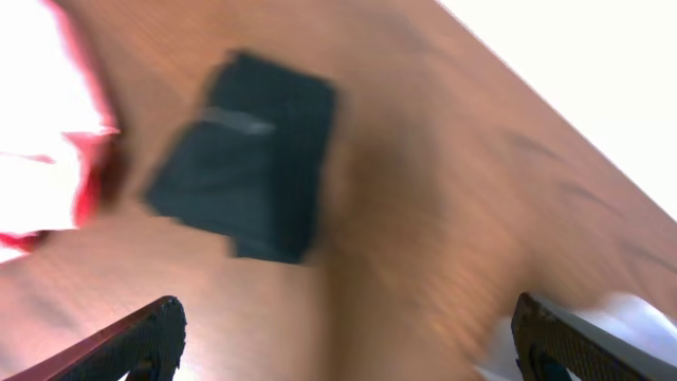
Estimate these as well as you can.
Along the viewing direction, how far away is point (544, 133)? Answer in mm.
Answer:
450 mm
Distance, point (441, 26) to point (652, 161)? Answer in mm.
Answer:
314 mm
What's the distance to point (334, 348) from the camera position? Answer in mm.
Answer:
304 mm
